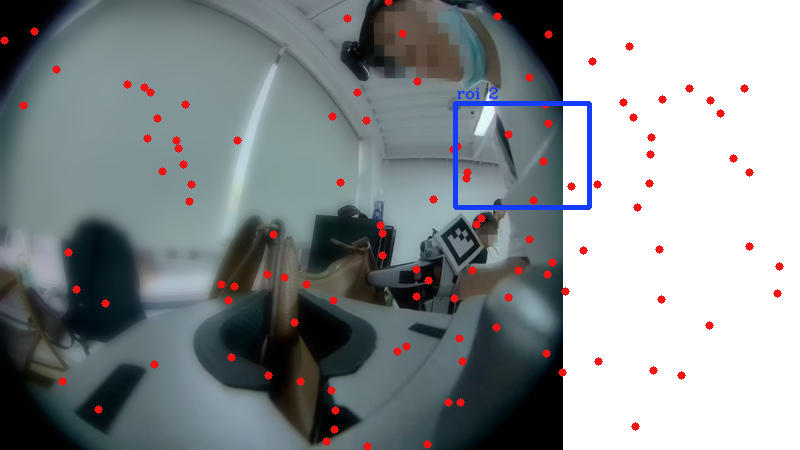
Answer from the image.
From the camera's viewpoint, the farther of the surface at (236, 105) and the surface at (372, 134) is the surface at (372, 134).
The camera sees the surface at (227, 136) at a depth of 0.605 metres.
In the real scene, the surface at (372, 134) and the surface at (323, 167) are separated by 1.667 metres, point to point.
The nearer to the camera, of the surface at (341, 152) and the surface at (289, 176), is the surface at (289, 176).
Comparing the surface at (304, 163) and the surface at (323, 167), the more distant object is the surface at (323, 167).
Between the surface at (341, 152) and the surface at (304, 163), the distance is 0.799 metres.
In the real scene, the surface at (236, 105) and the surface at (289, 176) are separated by 0.568 metres, point to point.
